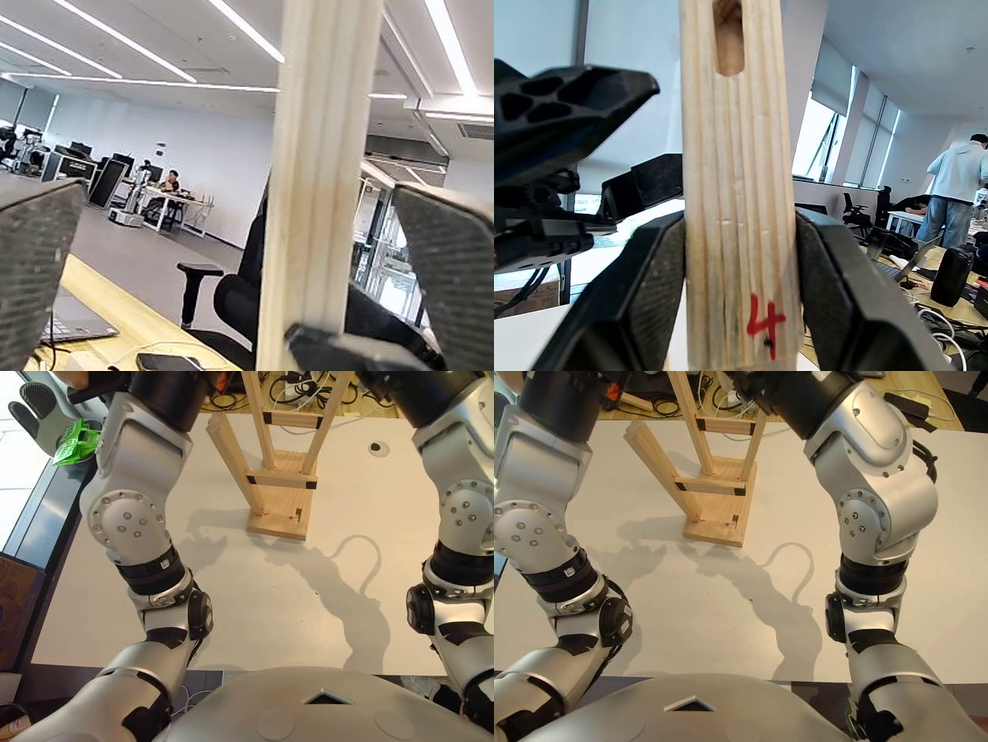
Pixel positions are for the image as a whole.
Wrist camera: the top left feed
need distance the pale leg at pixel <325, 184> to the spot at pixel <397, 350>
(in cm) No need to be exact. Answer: Somewhere around 5 centimetres.
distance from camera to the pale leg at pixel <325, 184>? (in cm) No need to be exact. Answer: It's 9 centimetres away.
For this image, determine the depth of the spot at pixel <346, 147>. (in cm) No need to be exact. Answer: 9 centimetres or so.
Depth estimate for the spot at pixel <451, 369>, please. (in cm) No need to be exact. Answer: 7 centimetres from the camera.
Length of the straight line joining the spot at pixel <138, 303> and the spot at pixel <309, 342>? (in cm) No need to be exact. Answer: Looks like 115 centimetres.
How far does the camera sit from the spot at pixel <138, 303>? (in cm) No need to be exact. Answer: Approximately 114 centimetres.
